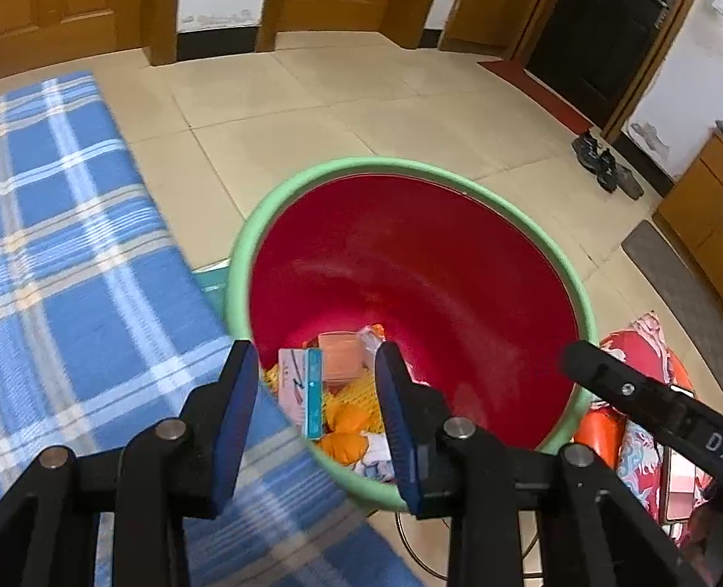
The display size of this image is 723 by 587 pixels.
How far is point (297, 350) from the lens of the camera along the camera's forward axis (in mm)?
396

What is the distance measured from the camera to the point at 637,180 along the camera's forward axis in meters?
1.869

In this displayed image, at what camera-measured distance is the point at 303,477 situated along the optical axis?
145 mm

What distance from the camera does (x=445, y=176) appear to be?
0.303 meters

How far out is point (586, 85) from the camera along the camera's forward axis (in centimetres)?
211.9

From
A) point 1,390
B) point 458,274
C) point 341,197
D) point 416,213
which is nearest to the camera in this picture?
point 1,390

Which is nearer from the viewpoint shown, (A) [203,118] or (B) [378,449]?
(B) [378,449]

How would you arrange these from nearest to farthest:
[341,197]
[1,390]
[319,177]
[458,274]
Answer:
[1,390], [319,177], [341,197], [458,274]

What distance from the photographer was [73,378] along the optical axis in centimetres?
13.3

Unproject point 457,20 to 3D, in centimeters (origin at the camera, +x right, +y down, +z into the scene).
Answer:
(60.4, -156.6, 192.9)

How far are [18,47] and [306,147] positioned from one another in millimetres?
1247

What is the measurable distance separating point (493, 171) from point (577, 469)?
58.35 inches

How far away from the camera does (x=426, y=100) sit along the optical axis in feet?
5.202

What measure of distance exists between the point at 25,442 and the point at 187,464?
0.108 meters

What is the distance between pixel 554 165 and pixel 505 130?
27.7 centimetres

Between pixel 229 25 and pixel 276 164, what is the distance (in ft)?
2.465

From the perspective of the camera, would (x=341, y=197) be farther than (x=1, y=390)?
Yes

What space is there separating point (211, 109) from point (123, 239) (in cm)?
118.5

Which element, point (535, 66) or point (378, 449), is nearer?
point (378, 449)

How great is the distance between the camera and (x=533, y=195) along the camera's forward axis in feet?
4.556

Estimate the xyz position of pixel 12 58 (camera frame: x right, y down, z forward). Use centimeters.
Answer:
(-133.2, -86.9, 91.2)

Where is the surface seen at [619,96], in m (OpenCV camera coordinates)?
(1.691, -1.175, 1.969)

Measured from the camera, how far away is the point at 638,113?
1831 mm
